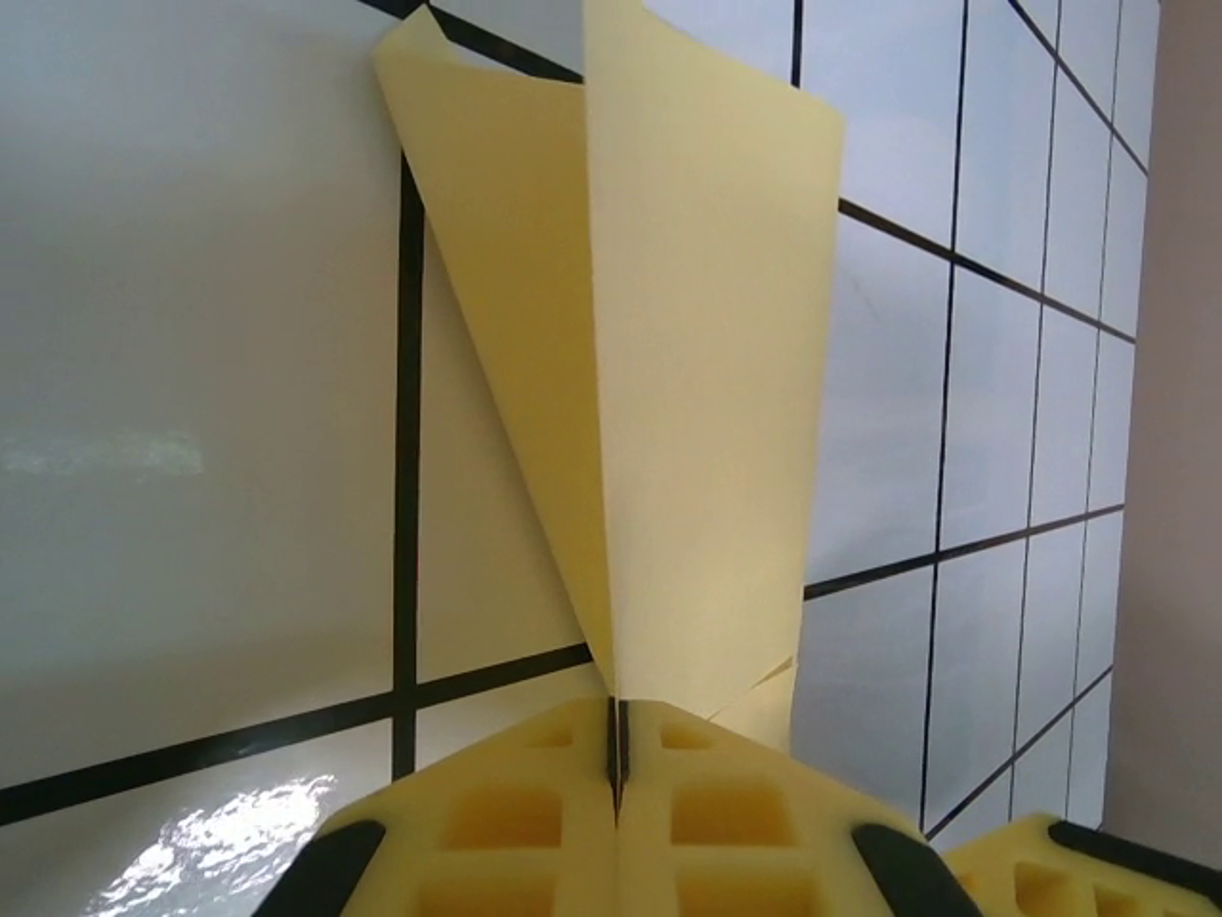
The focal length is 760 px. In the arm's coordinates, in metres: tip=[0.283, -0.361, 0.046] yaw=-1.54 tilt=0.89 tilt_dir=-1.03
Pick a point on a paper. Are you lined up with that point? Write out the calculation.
Paper: pixel (634, 220)
Spot straight below the gripper: (451, 671)
Offset right in the picture ≈ 0.033 m
Offset up in the picture ≈ 0.073 m
Picture right, in the arm's axes = (cos(yaw), sin(yaw)) = (cos(-1.54), sin(-1.54)) = (0.031, -1.000)
Picture up, in the arm's axes = (-sin(yaw), cos(yaw)) = (1.000, 0.031)
Move = offset right × picture right + offset up × picture up = 0.033 × (0.031, -1.000) + 0.073 × (1.000, 0.031) = (0.074, -0.031) m
Goal = tip + move = (0.283, -0.361) + (0.074, -0.031) = (0.357, -0.392) m
Length of the move = √(0.074² + (-0.031)²) = 0.080 m
Lined up (within 0.02 m)? 0.080 ≥ 0.02, so no
